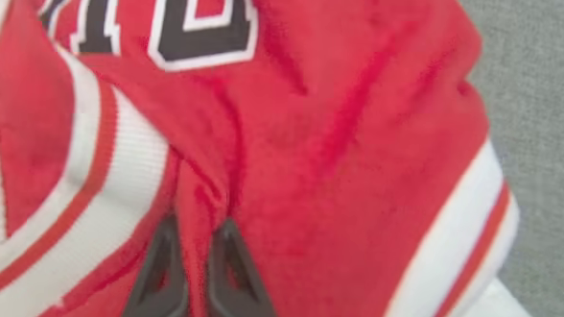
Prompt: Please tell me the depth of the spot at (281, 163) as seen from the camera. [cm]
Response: 10.5 cm

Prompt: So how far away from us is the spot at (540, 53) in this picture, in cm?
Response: 17.0 cm

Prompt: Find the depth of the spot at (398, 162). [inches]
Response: 4.2 in

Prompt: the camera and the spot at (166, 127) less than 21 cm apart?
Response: yes

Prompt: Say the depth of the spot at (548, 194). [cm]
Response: 14.6 cm

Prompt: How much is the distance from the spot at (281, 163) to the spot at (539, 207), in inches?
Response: 3.3 in

